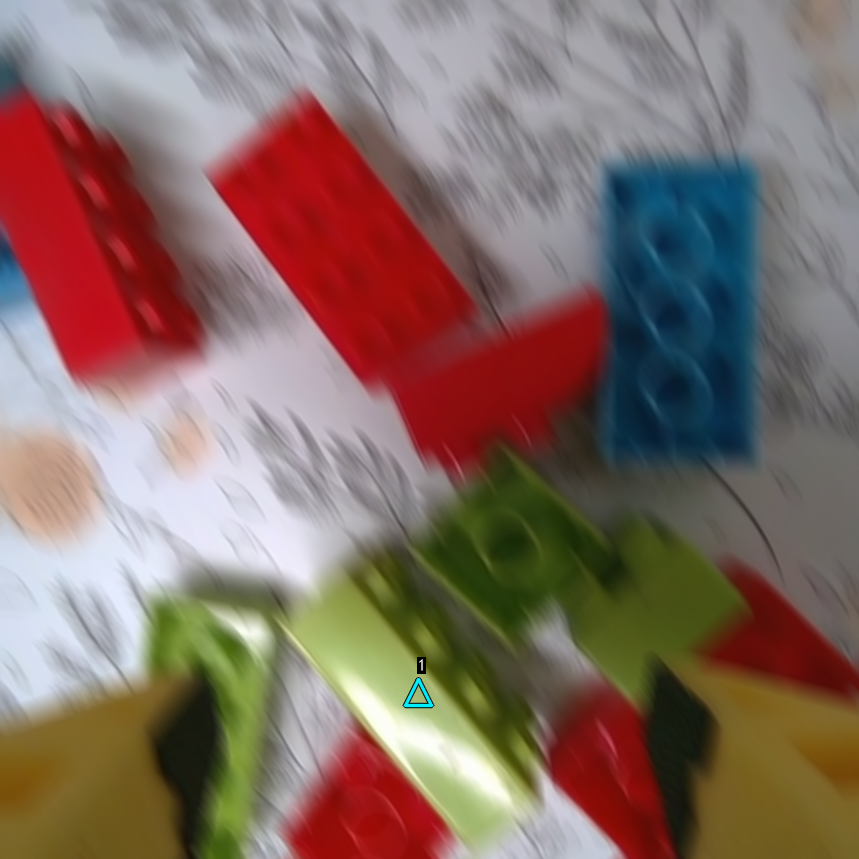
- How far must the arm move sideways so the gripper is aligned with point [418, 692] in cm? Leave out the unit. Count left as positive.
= 0.2
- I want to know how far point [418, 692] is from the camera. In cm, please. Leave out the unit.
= 14.7
